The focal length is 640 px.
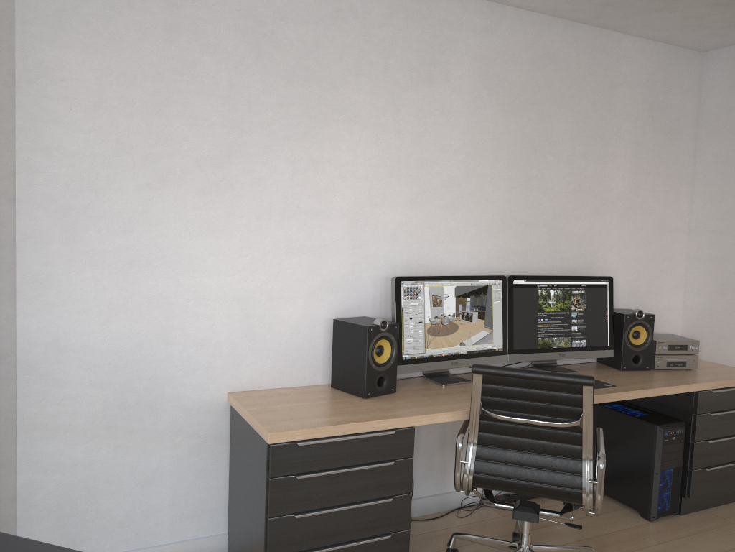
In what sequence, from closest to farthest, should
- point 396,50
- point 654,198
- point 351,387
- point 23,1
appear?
1. point 23,1
2. point 351,387
3. point 396,50
4. point 654,198

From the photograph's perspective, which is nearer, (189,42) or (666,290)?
(189,42)

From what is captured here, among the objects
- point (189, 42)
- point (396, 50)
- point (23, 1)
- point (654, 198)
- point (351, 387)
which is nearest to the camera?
point (23, 1)

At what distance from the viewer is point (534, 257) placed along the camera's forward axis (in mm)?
3581

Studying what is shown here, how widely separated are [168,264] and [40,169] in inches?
23.6

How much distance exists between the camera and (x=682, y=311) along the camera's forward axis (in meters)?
4.18

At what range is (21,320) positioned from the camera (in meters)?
2.46

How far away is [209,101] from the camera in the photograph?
271 centimetres

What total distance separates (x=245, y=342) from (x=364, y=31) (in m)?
1.55

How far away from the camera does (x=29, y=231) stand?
8.02 ft

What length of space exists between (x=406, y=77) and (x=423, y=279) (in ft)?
3.25

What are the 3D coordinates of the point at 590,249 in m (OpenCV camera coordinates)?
(1.32, -0.16, 3.77)

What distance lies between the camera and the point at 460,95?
3.27 metres

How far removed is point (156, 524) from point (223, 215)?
1368mm

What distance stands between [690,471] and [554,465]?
1378 mm

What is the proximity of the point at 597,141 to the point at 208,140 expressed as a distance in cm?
227

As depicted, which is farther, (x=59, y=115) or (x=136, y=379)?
(x=136, y=379)

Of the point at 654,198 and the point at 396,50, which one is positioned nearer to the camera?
the point at 396,50

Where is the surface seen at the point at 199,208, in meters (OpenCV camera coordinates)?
(-0.72, -0.29, 2.73)

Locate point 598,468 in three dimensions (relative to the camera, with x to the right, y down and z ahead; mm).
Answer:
(899, 746, 2472)

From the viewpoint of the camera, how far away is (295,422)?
8.08 ft

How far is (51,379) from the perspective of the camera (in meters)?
2.53

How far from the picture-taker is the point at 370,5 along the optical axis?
9.84ft
